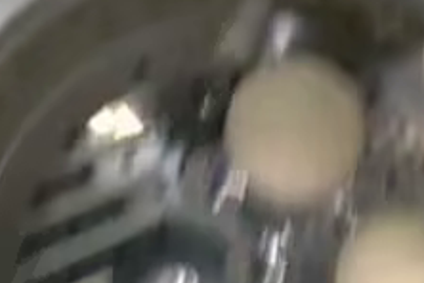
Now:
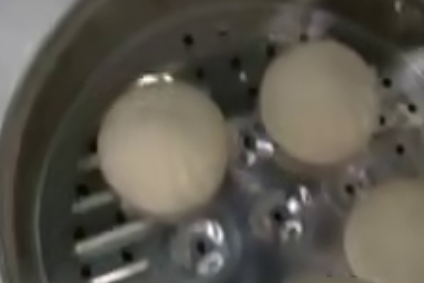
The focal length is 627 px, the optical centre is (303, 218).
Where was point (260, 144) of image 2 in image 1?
[230, 182]
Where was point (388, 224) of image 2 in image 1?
[384, 262]
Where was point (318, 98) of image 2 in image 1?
[291, 122]
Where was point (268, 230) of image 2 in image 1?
out of view
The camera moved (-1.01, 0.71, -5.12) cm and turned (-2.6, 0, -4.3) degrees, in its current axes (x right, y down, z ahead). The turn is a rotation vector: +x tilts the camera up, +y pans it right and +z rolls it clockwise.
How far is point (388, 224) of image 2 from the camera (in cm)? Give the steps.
Same point in image 1: (384, 262)
Lens distortion: small
Corrected for the turn = (384, 262) rotated by (2.6, 0, 4.3) degrees = (381, 239)
Disparity in y = 239 − 224 = 15 px
Pixels from centre = 239 − 218 = 21 px
Depth = (focal length × move down − pixels from centre × move ahead) ÷ disparity = (627 × 0.71 − 21 × (-5.12)) ÷ 15 = (445.17 − (-107.52)) ÷ 15 = 552.69 ÷ 15 = 36.8 cm
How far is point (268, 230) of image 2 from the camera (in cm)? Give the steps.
Same point in image 1: out of view, so can't triangulate
Estimated depth ≈ 39.1 cm
